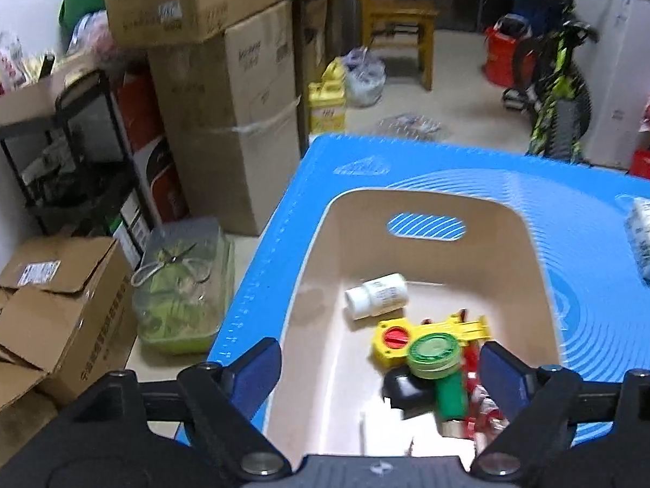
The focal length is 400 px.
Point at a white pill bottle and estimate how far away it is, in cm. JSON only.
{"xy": [377, 296], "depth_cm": 41.9}
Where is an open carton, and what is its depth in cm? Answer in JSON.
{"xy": [42, 308], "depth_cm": 64.6}
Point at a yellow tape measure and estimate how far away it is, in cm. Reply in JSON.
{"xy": [403, 338], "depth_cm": 38.2}
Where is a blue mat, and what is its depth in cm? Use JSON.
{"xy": [586, 233], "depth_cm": 55.2}
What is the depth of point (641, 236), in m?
0.509
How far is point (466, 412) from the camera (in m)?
0.331
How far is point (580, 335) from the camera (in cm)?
42.2
